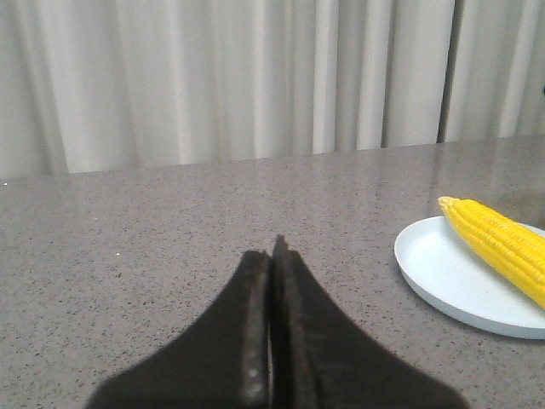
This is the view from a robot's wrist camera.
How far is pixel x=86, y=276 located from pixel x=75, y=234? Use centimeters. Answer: 10.0 cm
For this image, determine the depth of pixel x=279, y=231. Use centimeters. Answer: 50.1 cm
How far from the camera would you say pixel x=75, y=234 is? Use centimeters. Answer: 50.4 cm
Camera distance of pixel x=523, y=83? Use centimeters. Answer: 80.7 cm
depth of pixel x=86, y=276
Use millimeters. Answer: 424 mm
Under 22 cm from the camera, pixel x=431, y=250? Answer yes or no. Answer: no
